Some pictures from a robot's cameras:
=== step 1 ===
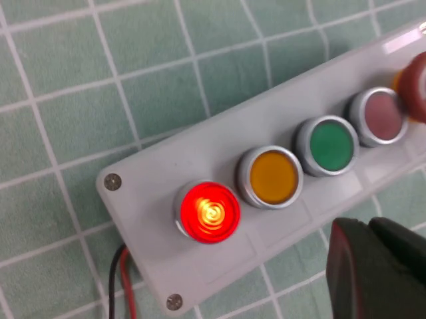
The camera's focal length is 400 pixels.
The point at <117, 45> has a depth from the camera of 229 mm.
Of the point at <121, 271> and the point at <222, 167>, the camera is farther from the point at <121, 271>.
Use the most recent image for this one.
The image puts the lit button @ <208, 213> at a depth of 156 mm.
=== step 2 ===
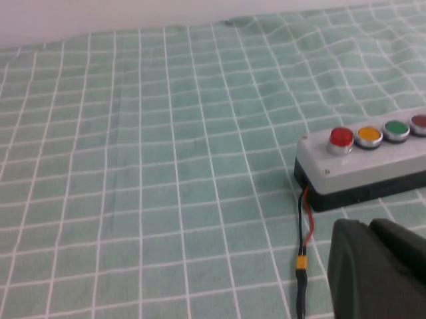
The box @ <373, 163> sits 432 mm from the camera.
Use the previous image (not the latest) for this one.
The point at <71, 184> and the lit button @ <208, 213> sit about 97 mm from each other.
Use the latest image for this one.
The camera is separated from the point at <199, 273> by 430 mm.
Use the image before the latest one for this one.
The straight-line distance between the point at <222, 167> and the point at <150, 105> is 77 mm.
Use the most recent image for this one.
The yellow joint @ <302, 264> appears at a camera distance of 420 mm.
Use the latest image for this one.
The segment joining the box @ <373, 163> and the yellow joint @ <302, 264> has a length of 131 mm.
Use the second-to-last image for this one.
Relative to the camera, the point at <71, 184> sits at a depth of 219 mm.
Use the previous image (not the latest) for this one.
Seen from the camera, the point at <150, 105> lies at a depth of 232 mm.
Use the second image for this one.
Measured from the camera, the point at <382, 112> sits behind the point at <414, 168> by 128 mm.
